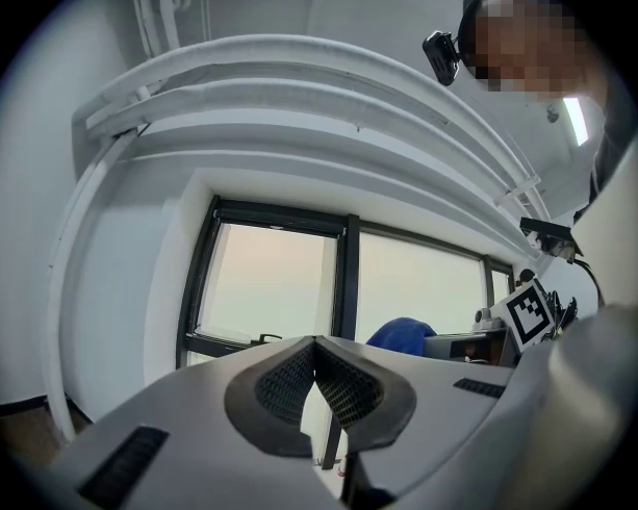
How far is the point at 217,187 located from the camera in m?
0.824

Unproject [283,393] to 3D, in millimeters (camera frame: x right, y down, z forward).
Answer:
(-19, 75, 67)

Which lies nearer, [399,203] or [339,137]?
[339,137]

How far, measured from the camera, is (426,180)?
850 millimetres

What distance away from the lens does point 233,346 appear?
0.717 metres

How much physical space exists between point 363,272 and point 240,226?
0.877m

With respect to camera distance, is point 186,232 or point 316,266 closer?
point 186,232

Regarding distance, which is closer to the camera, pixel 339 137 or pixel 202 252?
pixel 339 137

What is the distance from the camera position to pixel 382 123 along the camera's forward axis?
579 mm

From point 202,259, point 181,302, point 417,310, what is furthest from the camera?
point 417,310

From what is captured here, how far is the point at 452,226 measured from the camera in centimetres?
93.9

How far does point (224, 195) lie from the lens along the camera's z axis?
895 mm

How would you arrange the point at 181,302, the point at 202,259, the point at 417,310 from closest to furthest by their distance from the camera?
1. the point at 181,302
2. the point at 202,259
3. the point at 417,310

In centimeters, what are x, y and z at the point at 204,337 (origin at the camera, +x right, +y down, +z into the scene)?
(-64.0, 46.4, 69.8)

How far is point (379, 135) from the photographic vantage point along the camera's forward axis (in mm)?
647

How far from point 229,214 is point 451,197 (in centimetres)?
150.2

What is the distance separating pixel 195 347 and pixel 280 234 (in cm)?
85.9

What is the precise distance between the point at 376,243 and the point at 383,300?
0.410 meters

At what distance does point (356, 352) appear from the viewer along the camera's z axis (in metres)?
0.079

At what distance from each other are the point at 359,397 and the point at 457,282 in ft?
5.642

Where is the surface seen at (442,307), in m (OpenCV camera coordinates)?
(1.039, 0.433, 1.090)

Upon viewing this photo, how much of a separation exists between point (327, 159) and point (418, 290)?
1.110 meters

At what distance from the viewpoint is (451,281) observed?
1.182 meters
